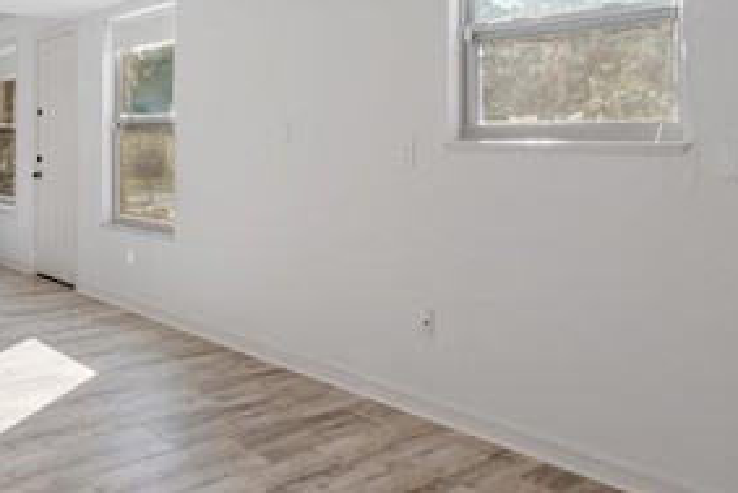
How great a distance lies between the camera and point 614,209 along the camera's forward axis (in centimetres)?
306

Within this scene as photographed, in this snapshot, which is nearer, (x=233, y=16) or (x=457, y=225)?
(x=457, y=225)

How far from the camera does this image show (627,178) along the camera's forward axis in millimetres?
3016

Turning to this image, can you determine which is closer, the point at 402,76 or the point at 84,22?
the point at 402,76

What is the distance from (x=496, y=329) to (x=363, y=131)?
110 centimetres

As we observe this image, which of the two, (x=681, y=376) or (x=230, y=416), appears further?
(x=230, y=416)

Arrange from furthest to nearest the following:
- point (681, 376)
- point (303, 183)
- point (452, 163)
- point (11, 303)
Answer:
point (11, 303)
point (303, 183)
point (452, 163)
point (681, 376)

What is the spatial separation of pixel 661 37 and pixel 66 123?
490 centimetres

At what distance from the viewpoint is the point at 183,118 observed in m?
5.01

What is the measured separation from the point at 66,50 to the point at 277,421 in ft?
13.7

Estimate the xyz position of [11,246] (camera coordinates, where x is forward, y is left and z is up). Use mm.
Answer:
(7258, 3419, -9)

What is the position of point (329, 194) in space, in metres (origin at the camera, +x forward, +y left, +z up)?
(4.08, 0.21, 0.28)

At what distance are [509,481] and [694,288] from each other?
3.10 feet

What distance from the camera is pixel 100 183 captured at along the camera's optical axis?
5.86 m

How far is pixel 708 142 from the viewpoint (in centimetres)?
282

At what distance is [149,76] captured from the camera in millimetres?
5540

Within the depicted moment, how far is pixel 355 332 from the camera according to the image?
4050mm

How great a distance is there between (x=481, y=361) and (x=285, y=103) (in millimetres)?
1698

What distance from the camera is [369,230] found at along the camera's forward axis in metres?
3.92

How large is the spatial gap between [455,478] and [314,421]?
0.75 m

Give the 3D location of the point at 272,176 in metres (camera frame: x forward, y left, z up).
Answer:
(4.40, 0.55, 0.40)

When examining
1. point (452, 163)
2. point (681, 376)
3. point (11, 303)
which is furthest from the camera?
point (11, 303)

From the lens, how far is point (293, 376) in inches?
168
